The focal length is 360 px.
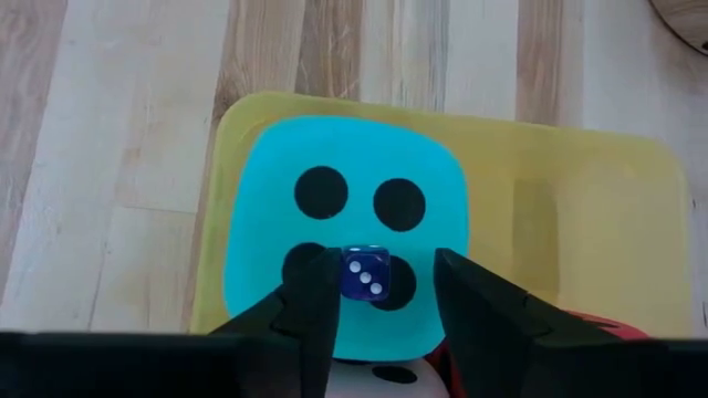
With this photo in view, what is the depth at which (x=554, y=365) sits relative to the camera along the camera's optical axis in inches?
2.04

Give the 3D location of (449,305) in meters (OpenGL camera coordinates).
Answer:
(0.024, -0.027, -0.091)

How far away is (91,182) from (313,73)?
0.133m

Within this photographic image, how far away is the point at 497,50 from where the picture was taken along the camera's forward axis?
21.9cm

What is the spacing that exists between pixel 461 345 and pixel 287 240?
0.193 ft

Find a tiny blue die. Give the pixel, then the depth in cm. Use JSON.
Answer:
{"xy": [363, 273], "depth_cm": 10.3}

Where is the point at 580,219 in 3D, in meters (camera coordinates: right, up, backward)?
(0.131, -0.011, -0.209)

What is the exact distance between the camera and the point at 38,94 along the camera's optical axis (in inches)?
7.56

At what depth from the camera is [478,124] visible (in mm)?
143

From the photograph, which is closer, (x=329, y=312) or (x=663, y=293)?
(x=329, y=312)

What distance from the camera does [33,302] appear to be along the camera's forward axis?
0.179 m

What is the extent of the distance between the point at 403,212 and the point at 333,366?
5.7cm

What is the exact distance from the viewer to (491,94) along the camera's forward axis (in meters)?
0.215

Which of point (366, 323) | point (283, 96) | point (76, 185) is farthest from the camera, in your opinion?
point (76, 185)

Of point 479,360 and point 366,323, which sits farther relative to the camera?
point 366,323

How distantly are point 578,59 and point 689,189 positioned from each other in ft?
0.342

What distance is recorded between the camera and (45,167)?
188mm

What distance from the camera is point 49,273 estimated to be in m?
0.181
